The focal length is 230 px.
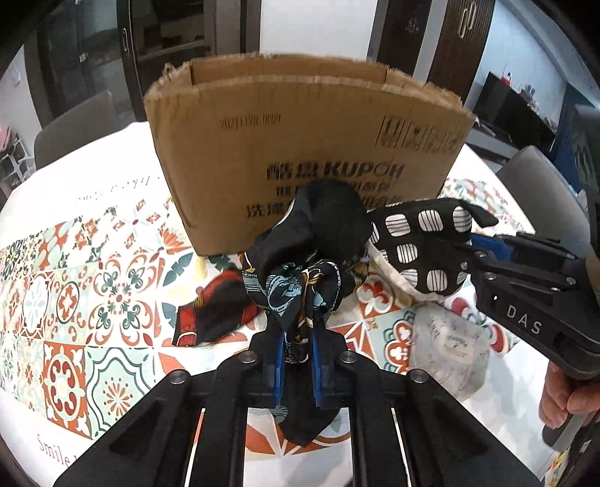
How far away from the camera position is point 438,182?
6.82 inches

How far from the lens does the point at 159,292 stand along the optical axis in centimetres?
18.5

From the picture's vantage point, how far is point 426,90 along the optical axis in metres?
0.158

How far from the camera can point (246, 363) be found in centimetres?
7.1

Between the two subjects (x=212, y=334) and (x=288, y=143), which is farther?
(x=212, y=334)

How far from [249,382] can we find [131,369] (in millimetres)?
159

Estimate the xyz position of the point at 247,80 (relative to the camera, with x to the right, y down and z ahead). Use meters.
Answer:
(-0.024, -0.086, 0.087)

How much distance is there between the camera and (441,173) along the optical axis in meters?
0.164

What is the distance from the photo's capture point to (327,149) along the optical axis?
0.131 meters

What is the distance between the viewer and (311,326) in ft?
0.304

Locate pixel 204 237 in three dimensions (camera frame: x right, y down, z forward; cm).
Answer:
(-7.6, -1.4, 17.8)

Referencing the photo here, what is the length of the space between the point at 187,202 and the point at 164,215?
4.80 inches

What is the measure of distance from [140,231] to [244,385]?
23.6 centimetres

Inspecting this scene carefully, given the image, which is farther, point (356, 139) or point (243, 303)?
point (243, 303)

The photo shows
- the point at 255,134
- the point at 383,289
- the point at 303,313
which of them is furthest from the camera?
the point at 383,289

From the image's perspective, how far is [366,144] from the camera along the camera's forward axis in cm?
13.2

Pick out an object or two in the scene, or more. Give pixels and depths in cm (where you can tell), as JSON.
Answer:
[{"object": "cardboard box", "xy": [300, 149], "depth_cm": 12.8}, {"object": "black patterned scarf", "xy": [308, 270]}]

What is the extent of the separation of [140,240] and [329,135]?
22.0 centimetres
